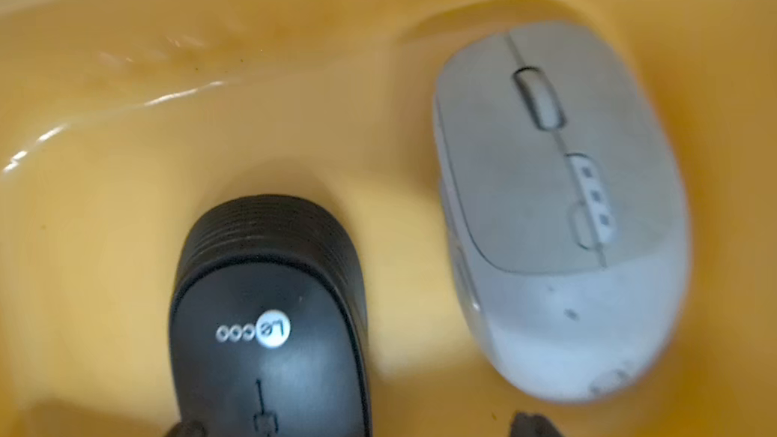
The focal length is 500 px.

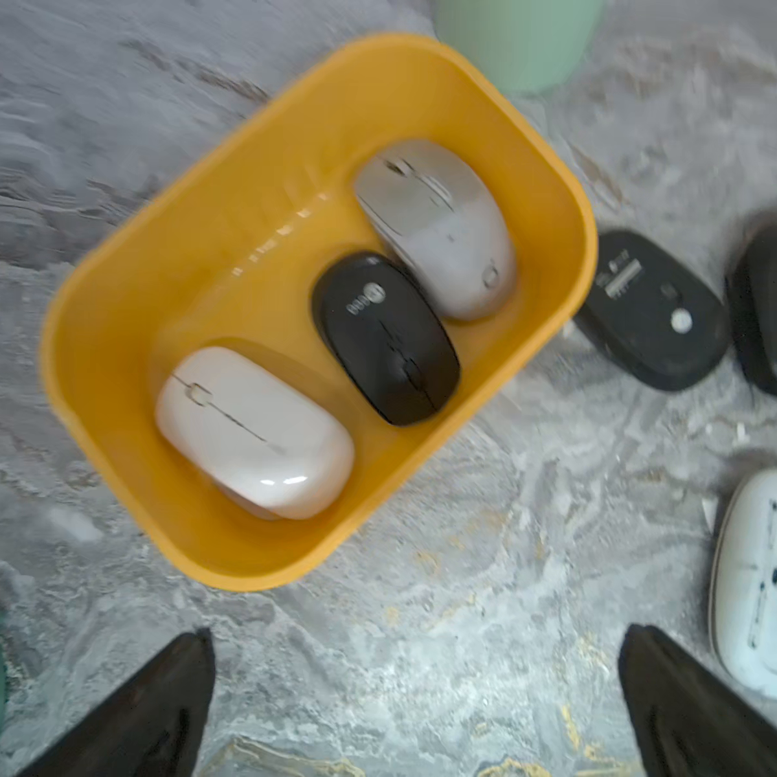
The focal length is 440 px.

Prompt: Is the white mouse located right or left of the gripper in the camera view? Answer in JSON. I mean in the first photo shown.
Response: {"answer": "right"}

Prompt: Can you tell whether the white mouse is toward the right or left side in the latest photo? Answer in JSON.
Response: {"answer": "left"}

